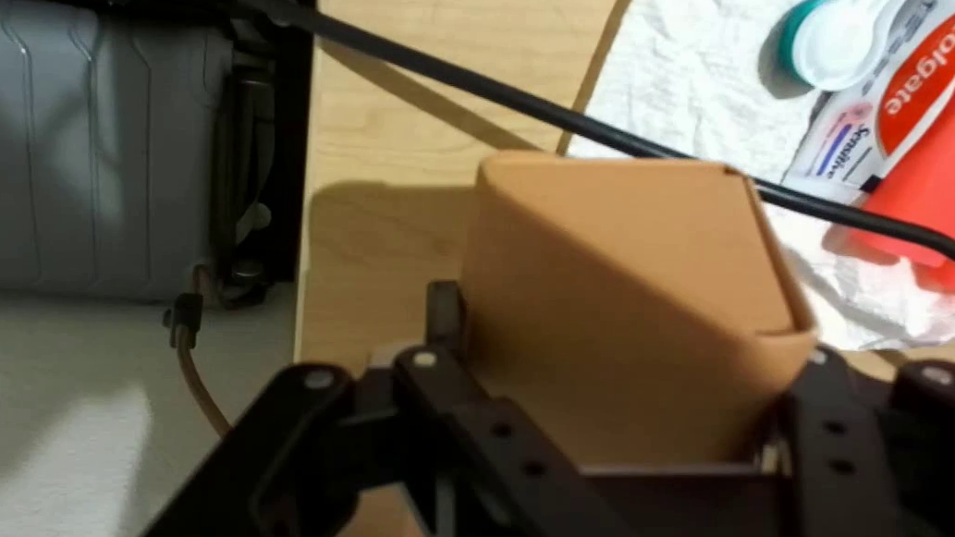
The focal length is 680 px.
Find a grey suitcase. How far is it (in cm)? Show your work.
Location: (42, 108)
Endpoints: (26, 287), (48, 3)
Apparent size = sqrt((48 - 26)**2 + (287 - 3)**2) = 285 px
Real size ~ 33.0 cm
Distance from the camera = focal length * real size / apparent size = 680 * 33.0 / 285 = 78.7 cm
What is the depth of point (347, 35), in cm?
19.2
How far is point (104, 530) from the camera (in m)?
0.639
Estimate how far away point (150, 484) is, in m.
0.685
